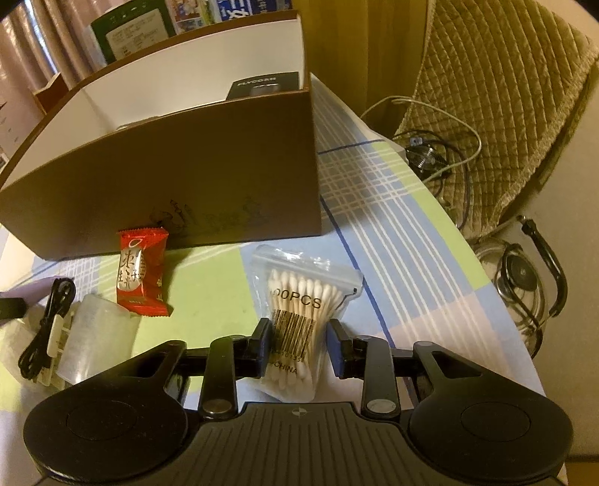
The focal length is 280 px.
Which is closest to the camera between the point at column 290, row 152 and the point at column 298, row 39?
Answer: the point at column 290, row 152
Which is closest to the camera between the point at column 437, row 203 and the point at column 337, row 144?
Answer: the point at column 437, row 203
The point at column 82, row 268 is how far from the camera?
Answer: ~227 mm
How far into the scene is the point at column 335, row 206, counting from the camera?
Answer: ~221 mm
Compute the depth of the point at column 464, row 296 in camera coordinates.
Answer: ~168 mm
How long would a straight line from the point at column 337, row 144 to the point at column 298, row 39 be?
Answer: ~152 mm
